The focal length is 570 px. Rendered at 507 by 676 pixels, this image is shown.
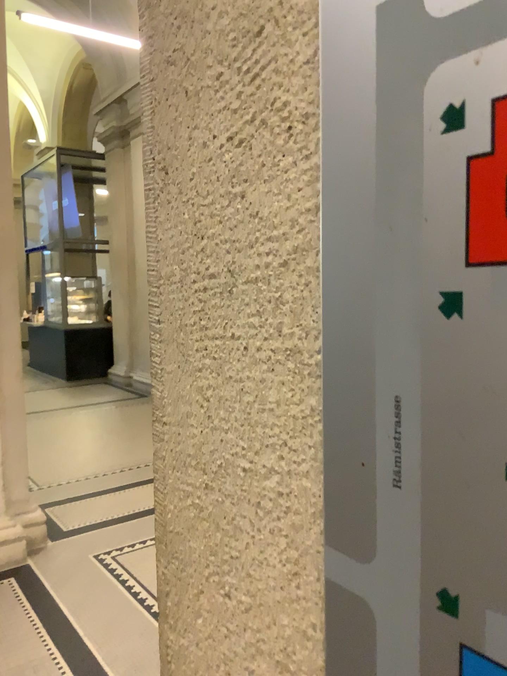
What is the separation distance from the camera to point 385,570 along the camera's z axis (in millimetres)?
238

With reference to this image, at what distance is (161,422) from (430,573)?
9.6 inches

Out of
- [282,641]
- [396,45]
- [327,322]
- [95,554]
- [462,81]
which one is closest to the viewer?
[462,81]

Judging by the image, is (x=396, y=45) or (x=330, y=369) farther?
(x=330, y=369)

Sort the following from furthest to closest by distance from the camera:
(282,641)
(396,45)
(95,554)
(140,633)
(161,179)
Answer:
(95,554) > (140,633) > (161,179) > (282,641) > (396,45)

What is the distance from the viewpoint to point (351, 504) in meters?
0.25

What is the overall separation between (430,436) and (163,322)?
0.81 ft

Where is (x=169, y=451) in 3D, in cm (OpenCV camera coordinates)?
(-6, 9, 42)

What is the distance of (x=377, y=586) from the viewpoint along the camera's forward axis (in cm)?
24

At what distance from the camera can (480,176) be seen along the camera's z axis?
192 mm

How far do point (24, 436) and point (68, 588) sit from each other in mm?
1079

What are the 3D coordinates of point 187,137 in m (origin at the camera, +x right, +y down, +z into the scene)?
(-0.04, -0.13, 0.37)

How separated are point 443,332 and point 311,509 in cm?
14

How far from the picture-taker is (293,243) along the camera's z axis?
0.29 m

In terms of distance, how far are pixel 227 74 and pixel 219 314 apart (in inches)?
5.6

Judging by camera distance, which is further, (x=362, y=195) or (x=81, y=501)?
(x=81, y=501)

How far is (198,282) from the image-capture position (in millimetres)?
371

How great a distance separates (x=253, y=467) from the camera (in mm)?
338

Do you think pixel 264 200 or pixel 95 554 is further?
pixel 95 554

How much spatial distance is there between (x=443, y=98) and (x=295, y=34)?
0.38 ft

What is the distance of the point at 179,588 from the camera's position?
43cm

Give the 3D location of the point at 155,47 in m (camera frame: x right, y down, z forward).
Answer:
(-0.07, -0.20, 0.40)

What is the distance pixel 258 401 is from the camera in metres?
0.33
